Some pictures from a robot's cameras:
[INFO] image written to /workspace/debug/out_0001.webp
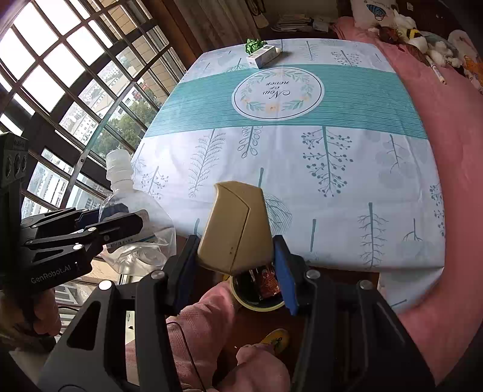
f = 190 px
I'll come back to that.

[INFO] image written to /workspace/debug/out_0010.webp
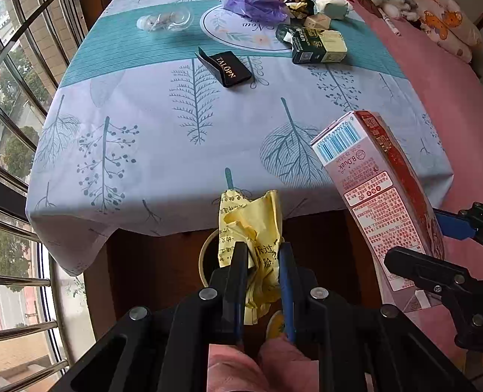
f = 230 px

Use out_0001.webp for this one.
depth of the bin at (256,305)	587 mm
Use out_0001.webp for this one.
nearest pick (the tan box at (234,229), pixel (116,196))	the tan box at (234,229)
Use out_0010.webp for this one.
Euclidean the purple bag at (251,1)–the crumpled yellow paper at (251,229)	383 mm
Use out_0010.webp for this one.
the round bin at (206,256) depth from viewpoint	605 mm
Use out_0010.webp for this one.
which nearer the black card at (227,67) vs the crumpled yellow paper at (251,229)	the crumpled yellow paper
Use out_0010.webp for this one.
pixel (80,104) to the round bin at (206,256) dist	483 mm
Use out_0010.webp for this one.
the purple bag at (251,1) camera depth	283 mm
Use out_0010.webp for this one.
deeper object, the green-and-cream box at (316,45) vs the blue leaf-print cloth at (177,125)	the green-and-cream box
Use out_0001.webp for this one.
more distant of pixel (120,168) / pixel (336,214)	pixel (336,214)
